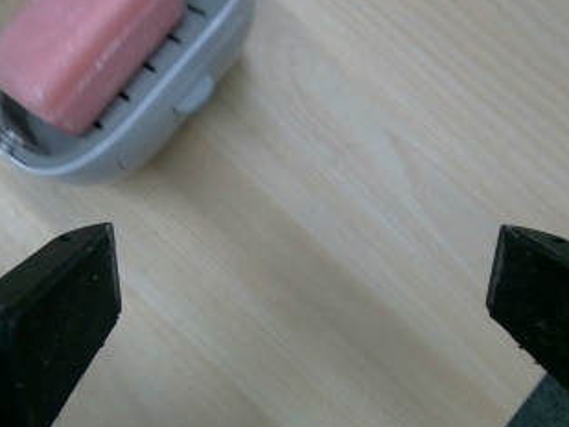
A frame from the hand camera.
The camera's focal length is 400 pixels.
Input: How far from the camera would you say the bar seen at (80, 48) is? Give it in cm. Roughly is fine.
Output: Somewhere near 14 cm.
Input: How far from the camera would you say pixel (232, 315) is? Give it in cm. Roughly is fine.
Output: Somewhere near 20 cm.
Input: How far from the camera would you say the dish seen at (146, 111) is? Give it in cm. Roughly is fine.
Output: Somewhere near 15 cm.
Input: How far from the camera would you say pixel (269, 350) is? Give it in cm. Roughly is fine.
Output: Somewhere near 20 cm.
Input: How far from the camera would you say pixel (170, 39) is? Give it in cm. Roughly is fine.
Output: Somewhere near 17 cm.
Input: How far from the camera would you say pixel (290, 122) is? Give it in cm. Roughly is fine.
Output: Somewhere near 21 cm.
